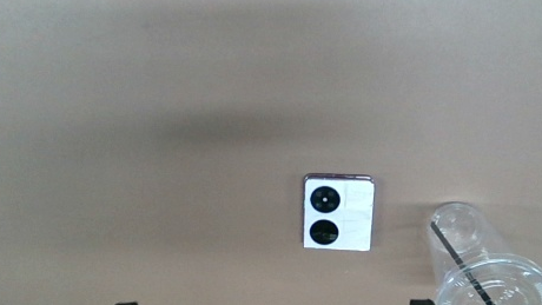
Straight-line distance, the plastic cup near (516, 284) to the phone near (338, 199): 190 millimetres.
